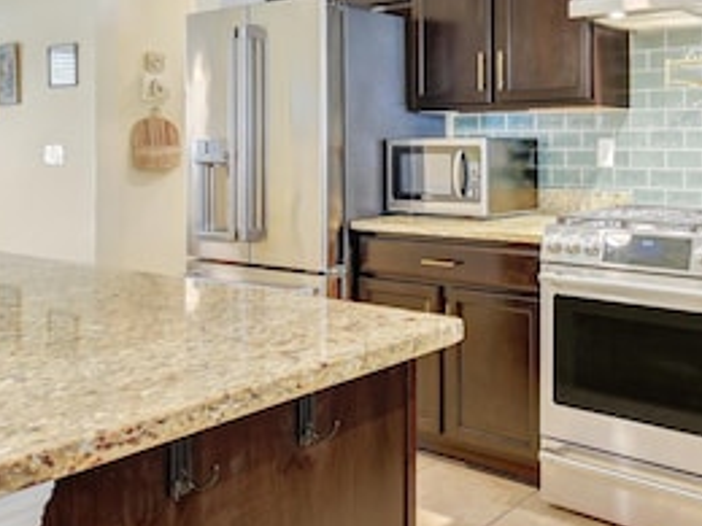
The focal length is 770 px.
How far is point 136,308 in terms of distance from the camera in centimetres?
151

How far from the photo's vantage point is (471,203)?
3088 millimetres

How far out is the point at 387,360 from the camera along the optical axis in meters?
1.15

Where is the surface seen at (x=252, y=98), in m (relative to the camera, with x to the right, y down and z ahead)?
(-0.39, -0.70, 3.35)

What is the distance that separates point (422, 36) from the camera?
3289mm

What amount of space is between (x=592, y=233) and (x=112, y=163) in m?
3.15

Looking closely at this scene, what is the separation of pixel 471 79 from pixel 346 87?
1.67ft

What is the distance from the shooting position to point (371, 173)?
3.32 metres

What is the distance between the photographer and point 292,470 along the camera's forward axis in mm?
1248

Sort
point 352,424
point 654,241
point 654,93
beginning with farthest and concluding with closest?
point 654,93 → point 654,241 → point 352,424

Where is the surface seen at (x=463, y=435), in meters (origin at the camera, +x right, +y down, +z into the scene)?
(0.44, 0.63, 2.99)

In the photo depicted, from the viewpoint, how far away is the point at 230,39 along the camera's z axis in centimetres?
340

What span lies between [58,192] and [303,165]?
2.29 m

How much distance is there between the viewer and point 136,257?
499 cm

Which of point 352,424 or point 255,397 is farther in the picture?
point 352,424

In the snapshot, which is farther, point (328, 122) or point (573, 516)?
point (328, 122)

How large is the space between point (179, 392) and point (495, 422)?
2.04 metres

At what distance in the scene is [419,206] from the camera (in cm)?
326

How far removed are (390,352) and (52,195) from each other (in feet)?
14.1

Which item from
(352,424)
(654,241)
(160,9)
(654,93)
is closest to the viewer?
(352,424)

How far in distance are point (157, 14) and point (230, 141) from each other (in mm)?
1888

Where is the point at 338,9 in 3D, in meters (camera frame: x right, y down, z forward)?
(-0.05, -1.03, 3.12)

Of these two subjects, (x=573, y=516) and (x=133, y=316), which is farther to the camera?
(x=573, y=516)
